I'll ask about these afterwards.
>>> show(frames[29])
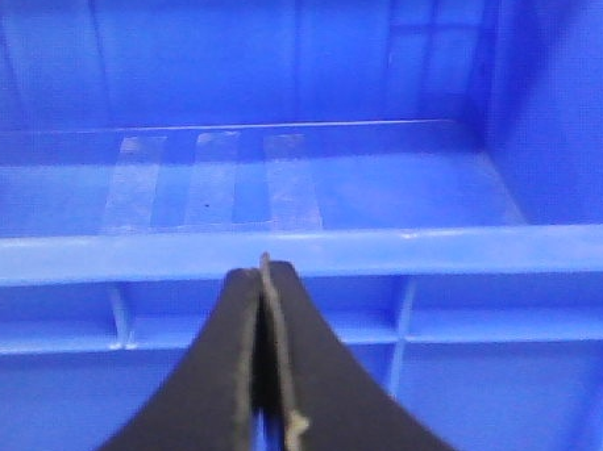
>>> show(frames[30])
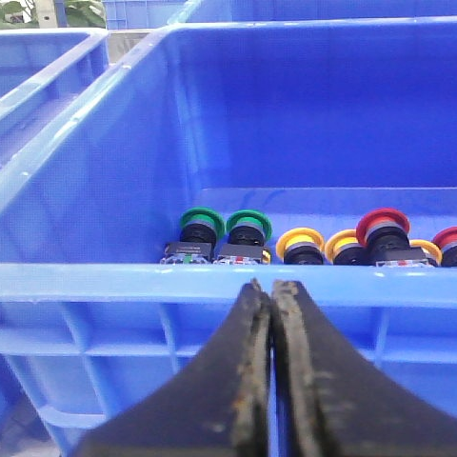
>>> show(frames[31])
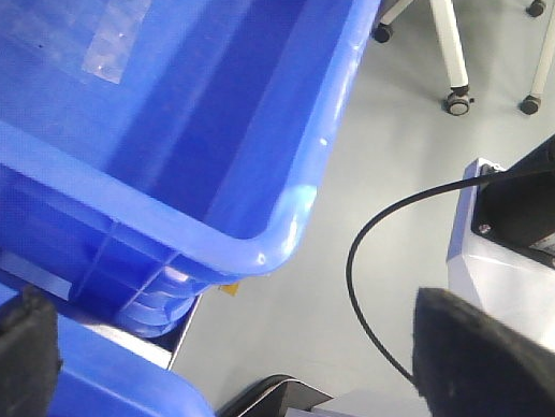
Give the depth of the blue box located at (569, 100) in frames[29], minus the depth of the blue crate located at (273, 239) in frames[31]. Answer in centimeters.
10.9 centimeters

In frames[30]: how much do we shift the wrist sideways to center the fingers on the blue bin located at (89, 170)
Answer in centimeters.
left 9.1 centimeters

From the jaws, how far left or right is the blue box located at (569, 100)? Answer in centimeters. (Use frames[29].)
right 15.6 centimeters

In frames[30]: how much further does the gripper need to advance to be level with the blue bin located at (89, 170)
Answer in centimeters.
13.9 centimeters

